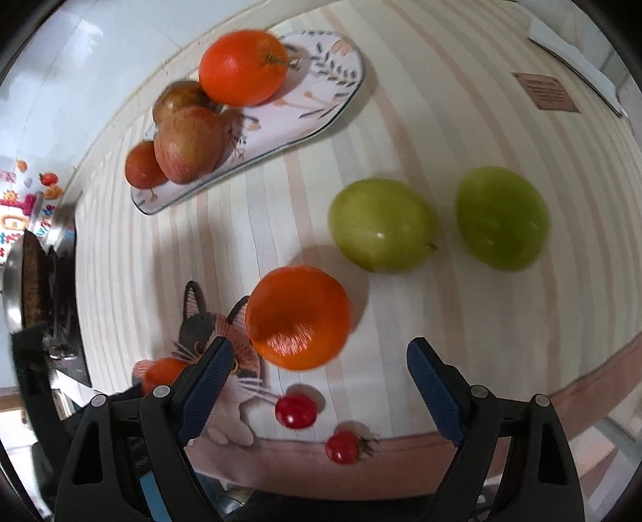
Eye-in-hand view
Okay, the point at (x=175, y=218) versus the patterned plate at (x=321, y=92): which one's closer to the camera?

The closer one is the patterned plate at (x=321, y=92).

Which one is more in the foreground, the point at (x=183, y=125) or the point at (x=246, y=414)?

The point at (x=183, y=125) is the nearer one.

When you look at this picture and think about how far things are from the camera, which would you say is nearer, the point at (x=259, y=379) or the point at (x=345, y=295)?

Looks like the point at (x=345, y=295).

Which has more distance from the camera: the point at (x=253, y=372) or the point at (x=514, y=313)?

That's the point at (x=253, y=372).

